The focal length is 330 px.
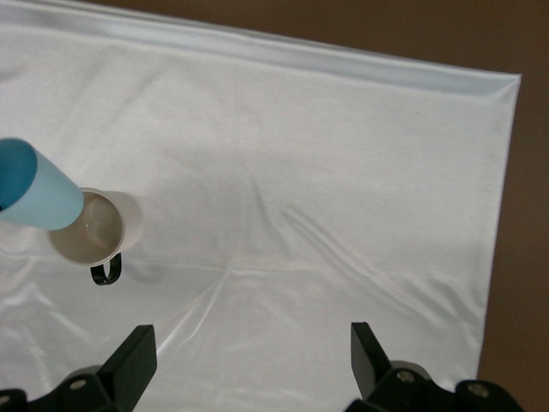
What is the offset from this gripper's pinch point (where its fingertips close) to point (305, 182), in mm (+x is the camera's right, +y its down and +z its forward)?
(50, -94, 287)

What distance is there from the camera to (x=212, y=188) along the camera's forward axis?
443 mm

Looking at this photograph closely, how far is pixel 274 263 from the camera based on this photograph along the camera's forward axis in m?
0.454

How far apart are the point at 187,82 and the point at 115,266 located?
263mm

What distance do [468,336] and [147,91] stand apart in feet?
1.823

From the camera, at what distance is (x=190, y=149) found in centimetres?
43.9

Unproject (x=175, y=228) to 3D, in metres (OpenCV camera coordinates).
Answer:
(-0.136, 0.029, 0.446)

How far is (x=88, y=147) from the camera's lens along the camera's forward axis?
1.437 feet

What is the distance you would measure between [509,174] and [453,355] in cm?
26.8

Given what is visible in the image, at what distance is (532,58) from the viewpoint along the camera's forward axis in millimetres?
462

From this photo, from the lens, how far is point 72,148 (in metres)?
0.437

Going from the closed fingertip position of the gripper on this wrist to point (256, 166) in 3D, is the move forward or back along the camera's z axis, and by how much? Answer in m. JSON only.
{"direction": "forward", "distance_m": 0.282}

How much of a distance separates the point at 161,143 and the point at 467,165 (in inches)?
16.58

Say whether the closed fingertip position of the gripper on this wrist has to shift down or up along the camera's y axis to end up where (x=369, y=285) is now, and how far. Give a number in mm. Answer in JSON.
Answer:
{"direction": "down", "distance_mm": 49}

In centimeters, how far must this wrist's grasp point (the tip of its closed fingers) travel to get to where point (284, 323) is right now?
31.1

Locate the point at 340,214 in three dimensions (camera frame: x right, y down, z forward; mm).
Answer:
(87, 9, 457)

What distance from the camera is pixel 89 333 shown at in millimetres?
446

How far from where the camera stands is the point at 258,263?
452 millimetres

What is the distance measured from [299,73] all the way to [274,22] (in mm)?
78

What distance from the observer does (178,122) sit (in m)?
0.437

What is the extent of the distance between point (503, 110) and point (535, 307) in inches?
11.36

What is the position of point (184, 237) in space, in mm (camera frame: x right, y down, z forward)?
(-123, 40, 447)
